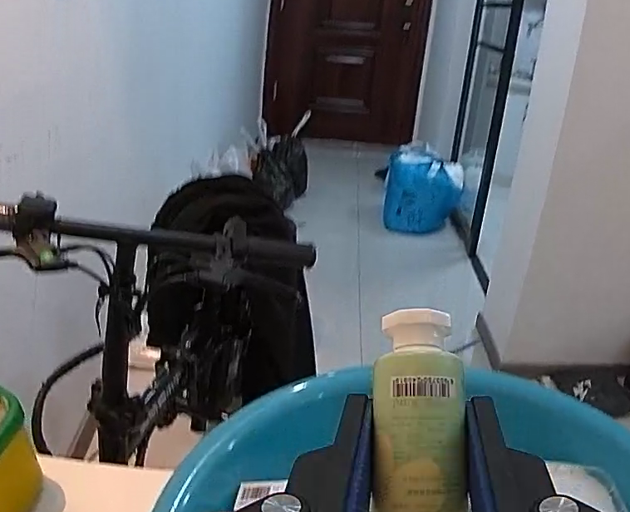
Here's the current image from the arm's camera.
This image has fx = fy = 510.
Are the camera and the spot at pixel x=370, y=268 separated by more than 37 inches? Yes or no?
Yes.
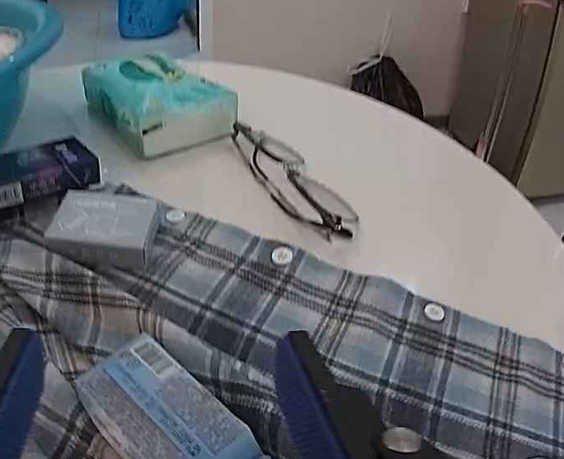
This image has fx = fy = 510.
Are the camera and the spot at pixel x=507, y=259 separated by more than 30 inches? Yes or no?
No.
